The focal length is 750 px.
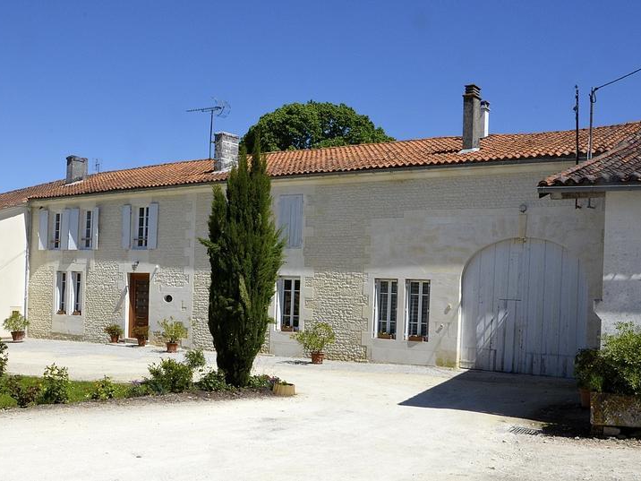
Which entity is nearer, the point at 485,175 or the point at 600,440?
the point at 600,440

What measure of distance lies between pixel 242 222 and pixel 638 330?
5.73 m

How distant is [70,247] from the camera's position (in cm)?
2167

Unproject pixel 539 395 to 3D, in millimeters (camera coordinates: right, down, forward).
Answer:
(3397, 2410, 11894)

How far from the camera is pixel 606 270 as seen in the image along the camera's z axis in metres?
9.26

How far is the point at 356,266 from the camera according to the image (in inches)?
642

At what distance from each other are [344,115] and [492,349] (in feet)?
67.1

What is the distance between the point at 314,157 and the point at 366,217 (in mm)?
3368

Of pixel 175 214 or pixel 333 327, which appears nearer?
pixel 333 327

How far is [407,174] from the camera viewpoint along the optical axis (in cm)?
1568

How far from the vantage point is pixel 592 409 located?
335 inches

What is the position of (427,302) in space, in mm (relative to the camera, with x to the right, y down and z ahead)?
(2185, 1266, 15530)

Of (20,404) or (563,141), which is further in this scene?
(563,141)

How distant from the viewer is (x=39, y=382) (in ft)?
34.1

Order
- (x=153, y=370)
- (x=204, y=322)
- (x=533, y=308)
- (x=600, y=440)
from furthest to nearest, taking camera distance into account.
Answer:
(x=204, y=322) > (x=533, y=308) > (x=153, y=370) > (x=600, y=440)

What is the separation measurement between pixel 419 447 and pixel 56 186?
782 inches

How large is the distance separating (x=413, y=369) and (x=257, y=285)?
476 centimetres

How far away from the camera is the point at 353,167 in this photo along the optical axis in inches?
648

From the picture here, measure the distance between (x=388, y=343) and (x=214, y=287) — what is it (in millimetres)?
5335

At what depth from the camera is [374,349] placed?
15.9 meters

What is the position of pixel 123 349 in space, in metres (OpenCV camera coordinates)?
(-4.98, 2.77, 18.76)

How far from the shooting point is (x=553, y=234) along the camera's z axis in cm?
1401

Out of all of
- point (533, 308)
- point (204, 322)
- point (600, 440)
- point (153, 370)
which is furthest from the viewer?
point (204, 322)
